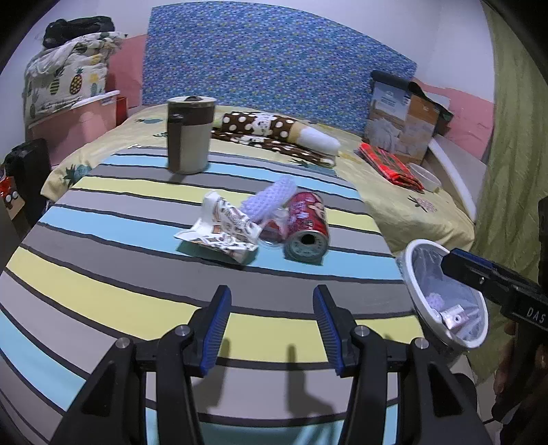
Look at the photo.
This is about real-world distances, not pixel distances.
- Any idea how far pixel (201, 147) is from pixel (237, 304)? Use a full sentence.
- In the real scene, pixel (201, 147) and pixel (237, 304) are separated by 27.1 cm, point to point.
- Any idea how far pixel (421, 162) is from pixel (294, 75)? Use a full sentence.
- In the real scene, pixel (421, 162) and pixel (294, 75) are separated by 101.3 cm, point to point.
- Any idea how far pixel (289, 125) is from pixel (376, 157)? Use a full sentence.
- In the real scene, pixel (289, 125) and pixel (376, 157) are separated by 47.3 cm, point to point.
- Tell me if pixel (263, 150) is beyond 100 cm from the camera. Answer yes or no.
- No
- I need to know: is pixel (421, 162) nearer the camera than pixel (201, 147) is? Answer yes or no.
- No
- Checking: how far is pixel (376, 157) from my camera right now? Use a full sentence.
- The distance from the camera to pixel (376, 157) is 86.7 cm.
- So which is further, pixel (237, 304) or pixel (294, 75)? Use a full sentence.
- Given pixel (237, 304) and pixel (294, 75), the farther one from the lens is pixel (294, 75).
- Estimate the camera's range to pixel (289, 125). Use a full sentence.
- Pixel (289, 125) has a depth from the camera of 68.1 cm.
